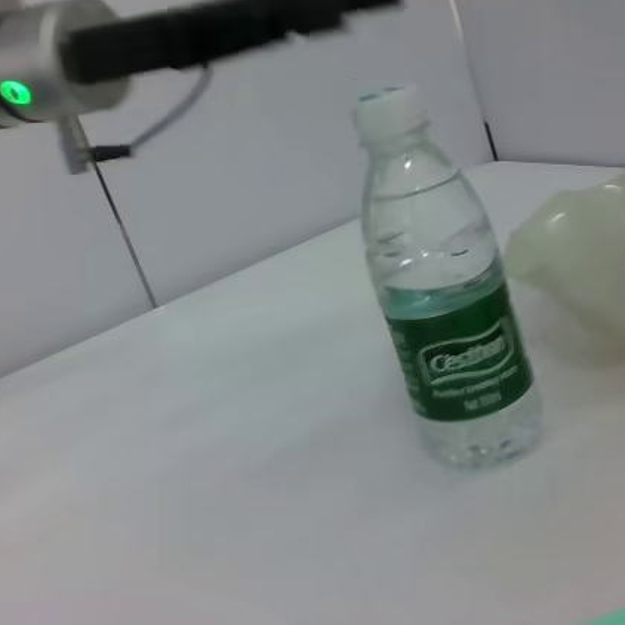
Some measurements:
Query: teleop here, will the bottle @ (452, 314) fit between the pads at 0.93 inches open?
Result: no
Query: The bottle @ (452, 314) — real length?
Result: It comes to about 6.9 inches.
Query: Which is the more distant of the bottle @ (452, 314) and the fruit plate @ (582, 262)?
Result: I think the fruit plate.
